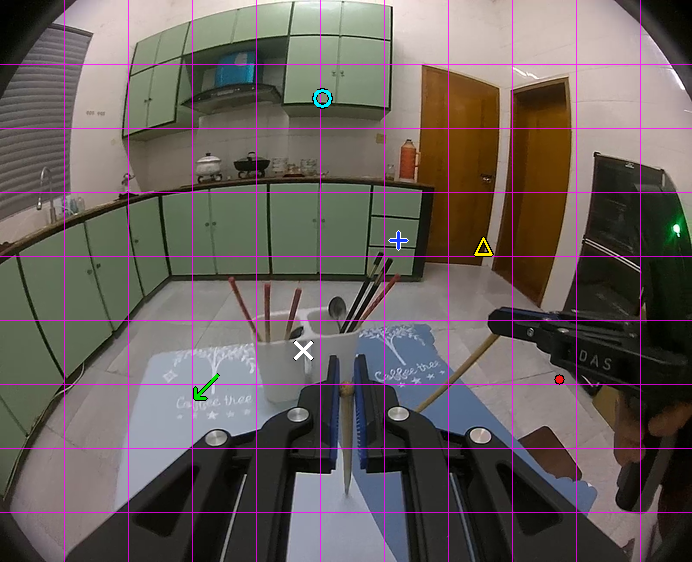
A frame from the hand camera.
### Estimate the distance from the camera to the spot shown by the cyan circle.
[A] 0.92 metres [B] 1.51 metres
B

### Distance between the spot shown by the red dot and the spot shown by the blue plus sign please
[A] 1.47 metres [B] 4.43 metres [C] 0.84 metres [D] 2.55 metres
A

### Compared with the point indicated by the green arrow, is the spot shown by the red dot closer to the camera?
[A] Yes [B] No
B

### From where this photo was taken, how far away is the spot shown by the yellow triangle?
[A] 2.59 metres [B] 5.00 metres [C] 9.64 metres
A

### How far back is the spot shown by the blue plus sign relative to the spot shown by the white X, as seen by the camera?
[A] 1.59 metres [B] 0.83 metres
A

